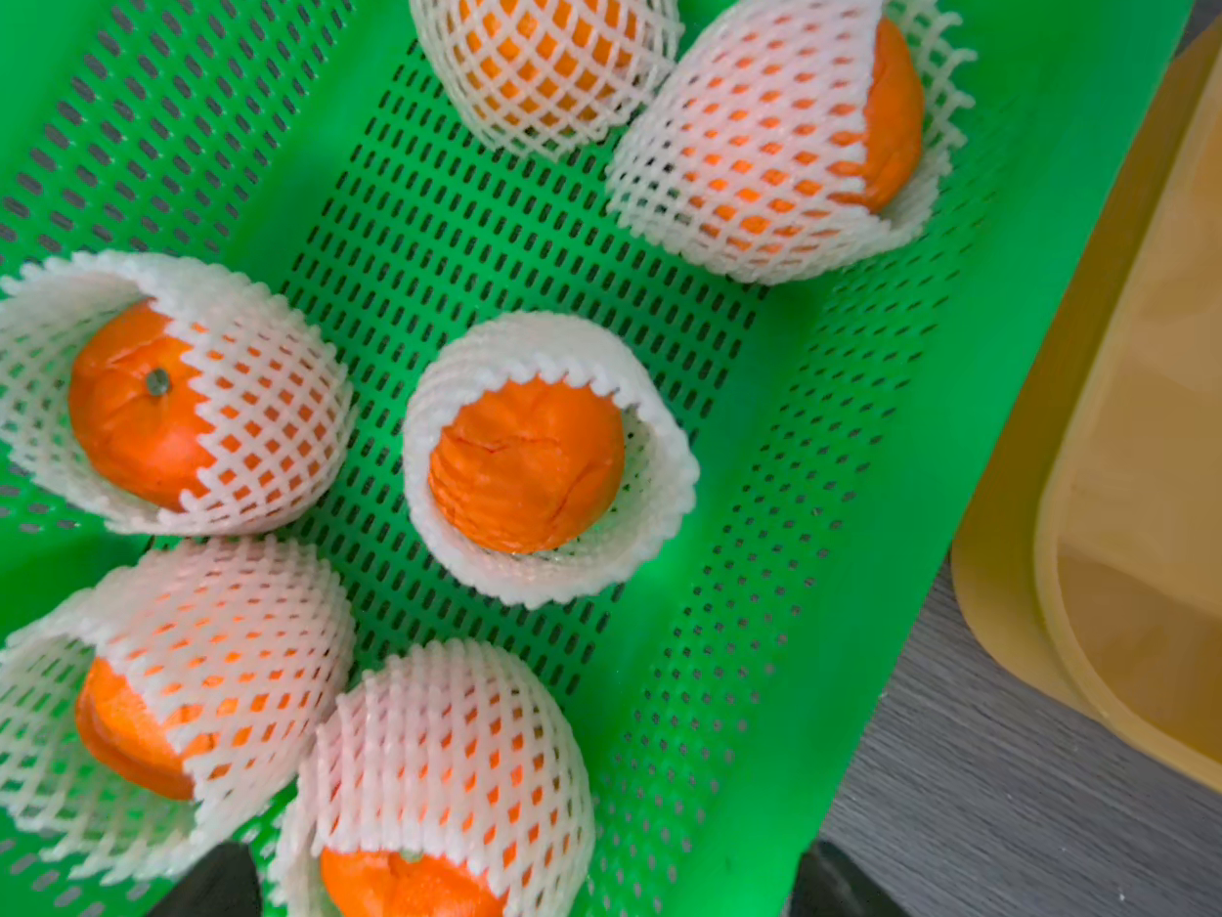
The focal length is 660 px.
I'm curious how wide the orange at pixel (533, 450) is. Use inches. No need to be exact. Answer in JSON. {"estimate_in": 2}
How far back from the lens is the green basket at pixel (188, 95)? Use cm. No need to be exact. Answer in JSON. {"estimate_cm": 21}
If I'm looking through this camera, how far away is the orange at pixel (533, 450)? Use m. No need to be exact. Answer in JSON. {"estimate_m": 0.17}
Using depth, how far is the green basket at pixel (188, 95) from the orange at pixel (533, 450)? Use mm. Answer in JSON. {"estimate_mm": 158}
